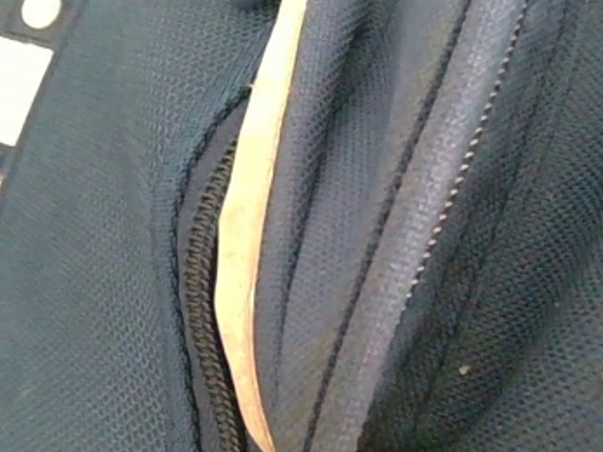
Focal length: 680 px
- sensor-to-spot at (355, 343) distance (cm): 6.7
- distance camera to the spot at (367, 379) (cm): 6.6
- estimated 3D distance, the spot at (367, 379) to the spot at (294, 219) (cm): 2.7
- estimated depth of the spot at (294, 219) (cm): 8.7
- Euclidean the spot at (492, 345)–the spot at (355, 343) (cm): 2.6
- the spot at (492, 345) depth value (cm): 8.4
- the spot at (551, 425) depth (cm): 7.4
